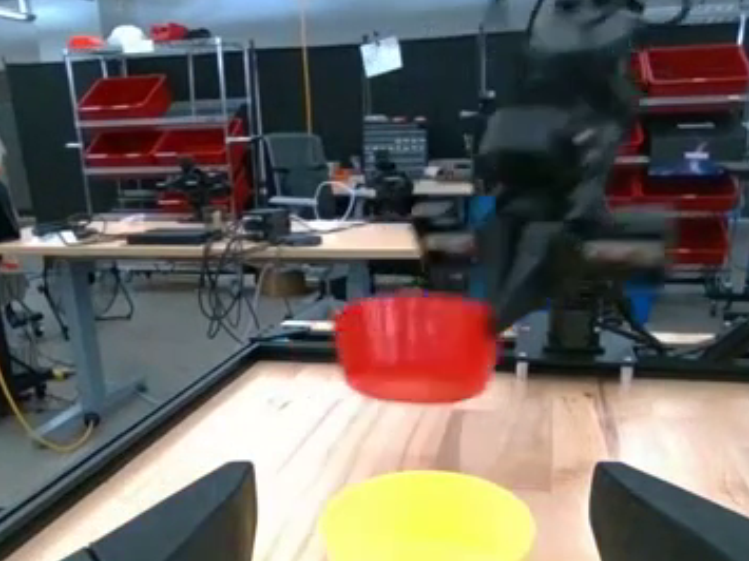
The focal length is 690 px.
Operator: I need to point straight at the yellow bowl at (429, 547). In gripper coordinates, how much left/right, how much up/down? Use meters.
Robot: Shift 0.026 m to the right and 0.178 m down.
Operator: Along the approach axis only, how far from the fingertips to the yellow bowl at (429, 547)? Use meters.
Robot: The yellow bowl at (429, 547) is 0.252 m ahead.
